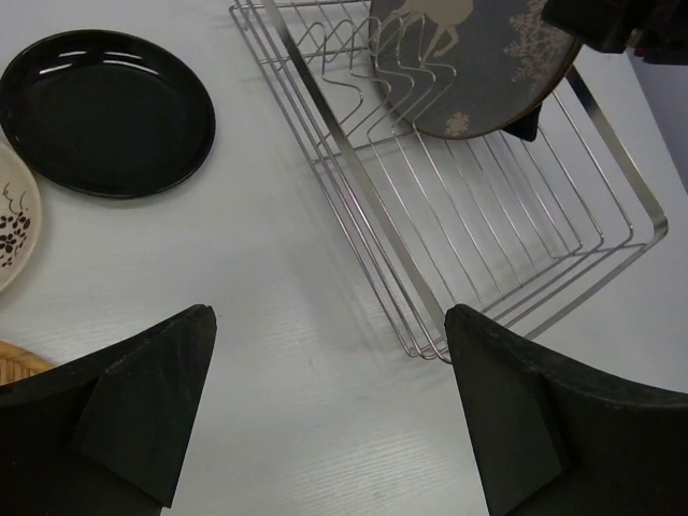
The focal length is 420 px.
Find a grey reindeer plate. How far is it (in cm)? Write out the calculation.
Position in the image: (464, 67)
Opposite edges: (375, 69), (567, 69)
Size in pixels = 567 − 375 = 192 px
Physical size ≈ 18.7 cm
Depth = focal length × physical size ÷ size in pixels = 420 × 18.7 ÷ 192 = 40.9 cm
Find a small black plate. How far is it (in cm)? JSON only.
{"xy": [105, 113], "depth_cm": 33.5}
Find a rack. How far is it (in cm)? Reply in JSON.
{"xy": [505, 226], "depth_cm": 48.1}
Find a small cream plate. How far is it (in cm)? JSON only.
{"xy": [19, 198], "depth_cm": 28.8}
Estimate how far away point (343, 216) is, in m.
0.40
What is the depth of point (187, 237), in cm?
33.8
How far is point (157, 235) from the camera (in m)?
0.33
